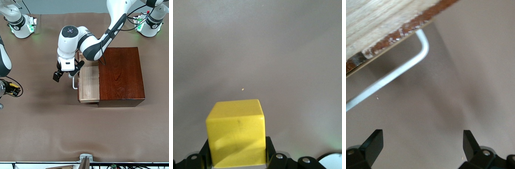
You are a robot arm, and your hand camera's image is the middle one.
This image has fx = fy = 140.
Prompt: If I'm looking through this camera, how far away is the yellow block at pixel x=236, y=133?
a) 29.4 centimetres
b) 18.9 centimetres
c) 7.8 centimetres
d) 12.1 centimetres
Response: d)

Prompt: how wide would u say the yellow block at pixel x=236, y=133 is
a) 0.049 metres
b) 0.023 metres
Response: a)

